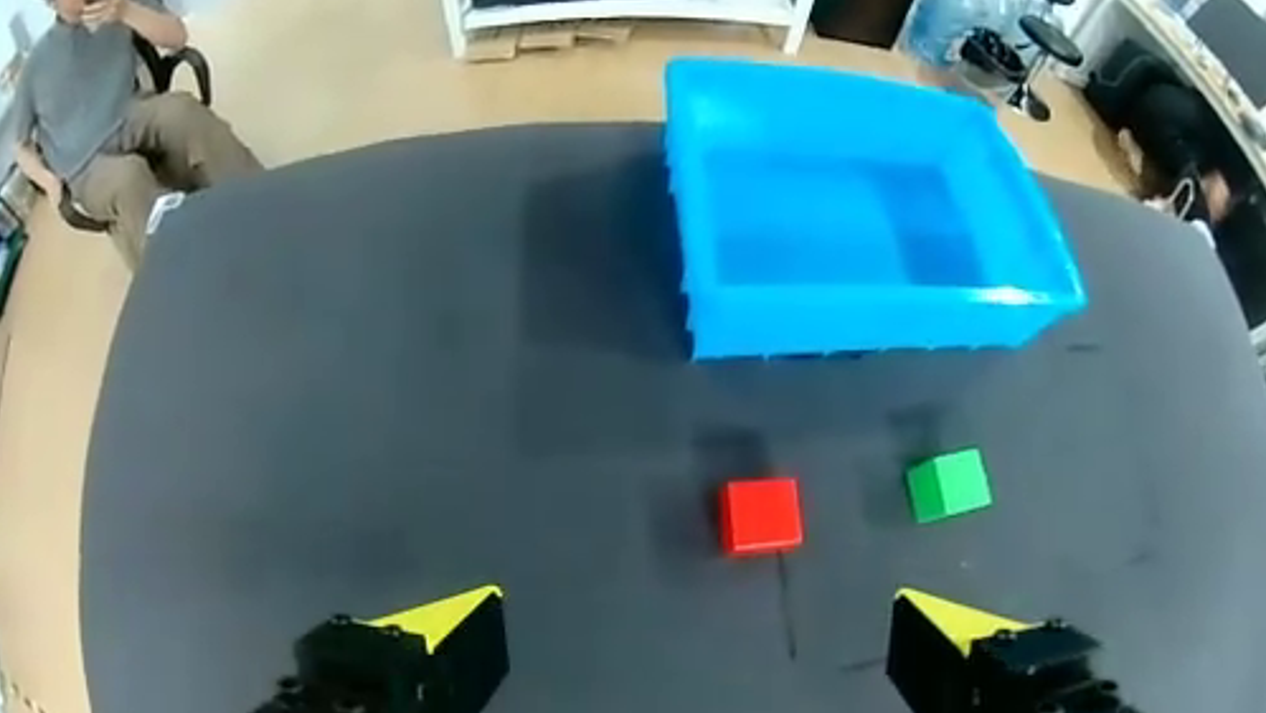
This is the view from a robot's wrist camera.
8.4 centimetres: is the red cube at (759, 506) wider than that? Nope.
